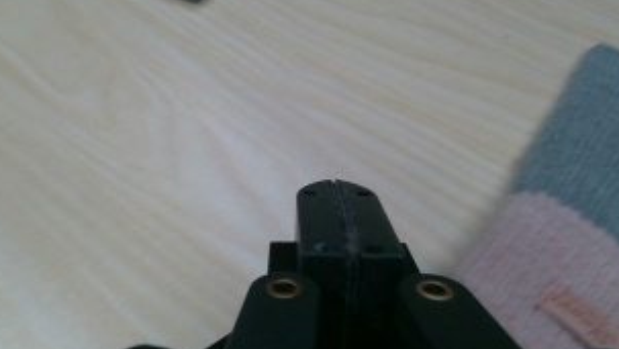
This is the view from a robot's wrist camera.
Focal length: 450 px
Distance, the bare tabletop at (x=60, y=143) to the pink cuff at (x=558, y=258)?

19.4 cm.

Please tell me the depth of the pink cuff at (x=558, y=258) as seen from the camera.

15.8 cm.

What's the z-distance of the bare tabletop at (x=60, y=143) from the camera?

17.7 cm.

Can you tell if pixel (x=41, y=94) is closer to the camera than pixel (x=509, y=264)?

No.

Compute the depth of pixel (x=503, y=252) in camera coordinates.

15.9 cm.

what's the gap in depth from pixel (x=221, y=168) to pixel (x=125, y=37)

3.6 cm.

